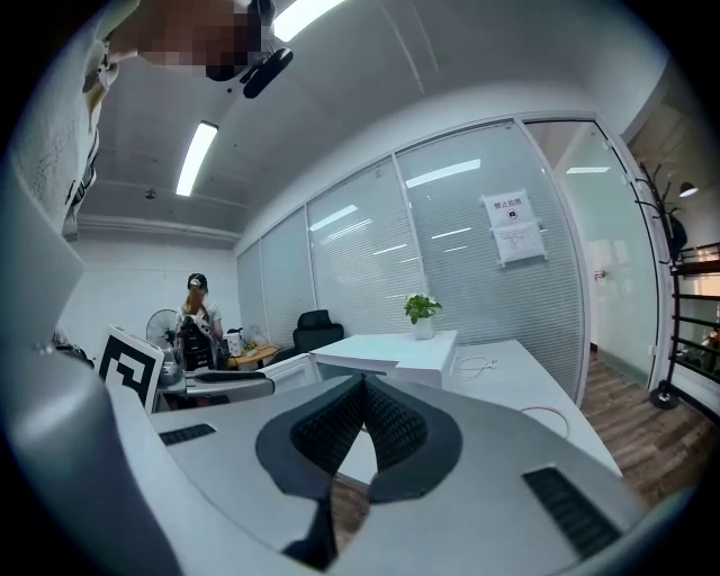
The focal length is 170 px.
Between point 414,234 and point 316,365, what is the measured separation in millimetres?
1139

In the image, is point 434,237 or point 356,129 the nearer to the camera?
point 434,237

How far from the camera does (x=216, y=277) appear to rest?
108.19 inches

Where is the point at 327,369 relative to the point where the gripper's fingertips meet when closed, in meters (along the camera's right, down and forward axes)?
(-0.115, 0.239, 0.457)

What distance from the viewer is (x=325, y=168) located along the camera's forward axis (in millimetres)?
1758

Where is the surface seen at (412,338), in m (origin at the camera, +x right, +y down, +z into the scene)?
(0.176, 0.177, 0.571)

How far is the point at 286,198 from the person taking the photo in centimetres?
212.7

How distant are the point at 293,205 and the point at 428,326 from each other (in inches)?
89.52

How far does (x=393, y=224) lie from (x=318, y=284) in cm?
98.3

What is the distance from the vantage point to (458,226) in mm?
1103

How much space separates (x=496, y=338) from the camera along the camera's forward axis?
97.1 centimetres

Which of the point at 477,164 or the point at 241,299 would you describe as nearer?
the point at 477,164

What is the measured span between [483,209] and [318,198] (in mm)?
1662

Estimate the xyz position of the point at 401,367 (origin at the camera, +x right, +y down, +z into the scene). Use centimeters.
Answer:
(8.4, 17.2, 34.2)

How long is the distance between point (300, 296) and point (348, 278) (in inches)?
28.40

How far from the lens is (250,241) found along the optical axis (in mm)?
2676

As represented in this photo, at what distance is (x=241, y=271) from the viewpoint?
9.545ft

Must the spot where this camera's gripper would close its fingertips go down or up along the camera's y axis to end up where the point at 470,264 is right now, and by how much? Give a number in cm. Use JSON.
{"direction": "up", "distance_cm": 21.3}

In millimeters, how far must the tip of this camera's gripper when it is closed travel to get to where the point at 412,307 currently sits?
440

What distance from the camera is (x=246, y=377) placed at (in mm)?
200

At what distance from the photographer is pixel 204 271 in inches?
101.45

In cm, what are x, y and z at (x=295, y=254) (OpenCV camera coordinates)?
(-83.4, -41.0, 201.2)

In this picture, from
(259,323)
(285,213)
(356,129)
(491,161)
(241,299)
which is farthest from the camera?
(241,299)

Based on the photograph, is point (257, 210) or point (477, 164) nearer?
point (477, 164)

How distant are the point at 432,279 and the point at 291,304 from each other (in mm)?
1667

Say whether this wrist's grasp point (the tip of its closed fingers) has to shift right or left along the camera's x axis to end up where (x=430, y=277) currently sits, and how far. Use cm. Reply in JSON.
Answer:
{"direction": "right", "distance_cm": 51.6}

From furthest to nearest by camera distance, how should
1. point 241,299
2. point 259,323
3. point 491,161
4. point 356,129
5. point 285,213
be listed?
point 241,299 → point 259,323 → point 285,213 → point 356,129 → point 491,161
